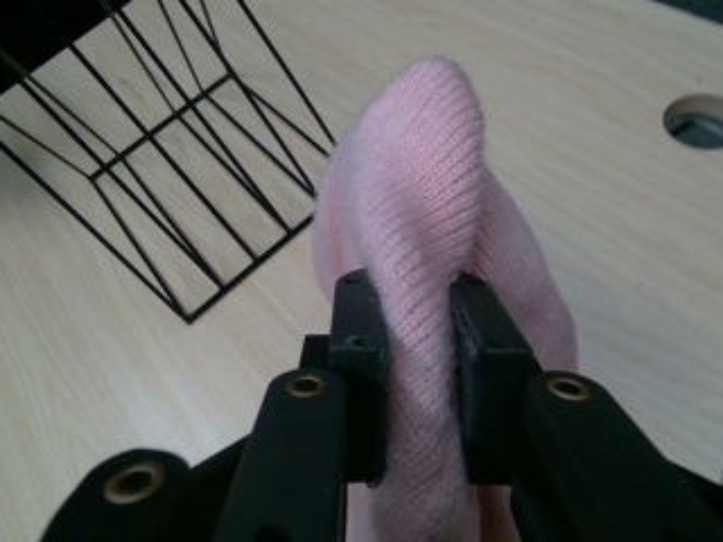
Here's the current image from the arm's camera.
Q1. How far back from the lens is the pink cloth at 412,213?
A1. 9.4 centimetres

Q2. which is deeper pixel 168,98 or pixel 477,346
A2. pixel 168,98

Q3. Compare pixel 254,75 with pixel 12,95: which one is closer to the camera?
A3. pixel 254,75

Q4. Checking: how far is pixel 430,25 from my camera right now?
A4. 41.4 centimetres

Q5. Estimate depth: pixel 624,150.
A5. 32.3 centimetres

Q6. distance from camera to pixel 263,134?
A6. 40.3 centimetres

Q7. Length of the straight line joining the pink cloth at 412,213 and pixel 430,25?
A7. 37.9 centimetres

